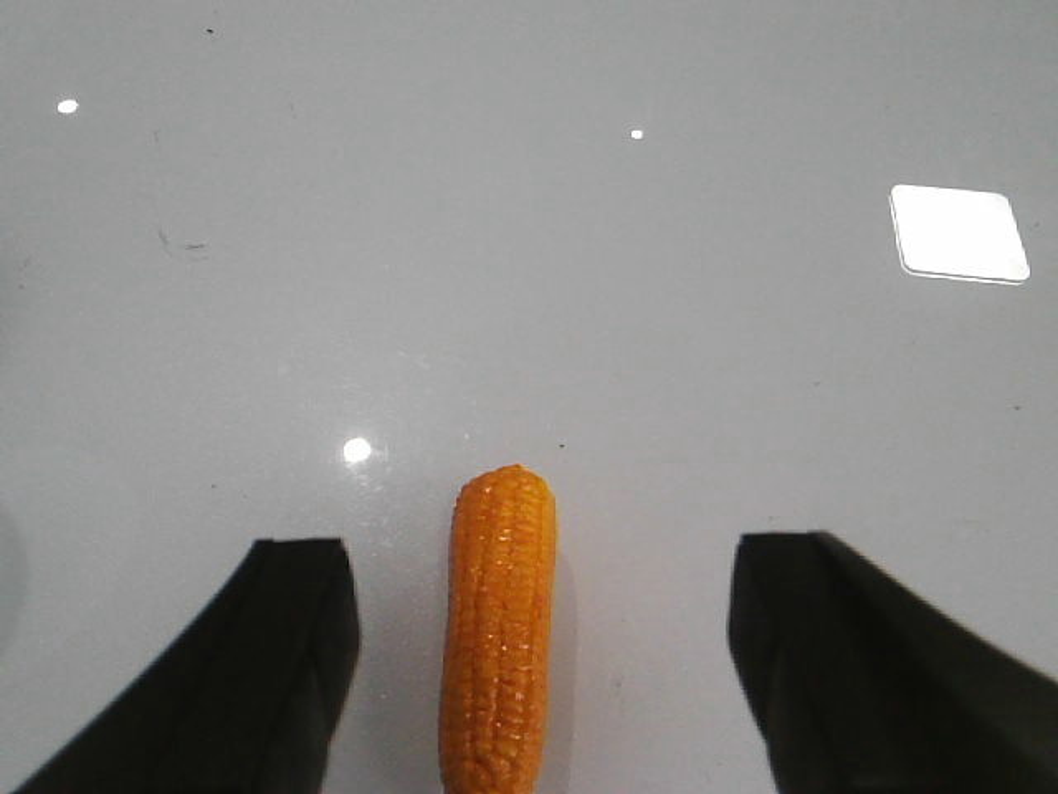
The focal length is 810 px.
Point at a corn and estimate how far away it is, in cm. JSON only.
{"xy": [501, 578], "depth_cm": 30.9}
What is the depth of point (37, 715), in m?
0.318
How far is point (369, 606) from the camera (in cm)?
34.7
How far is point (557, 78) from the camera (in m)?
0.567
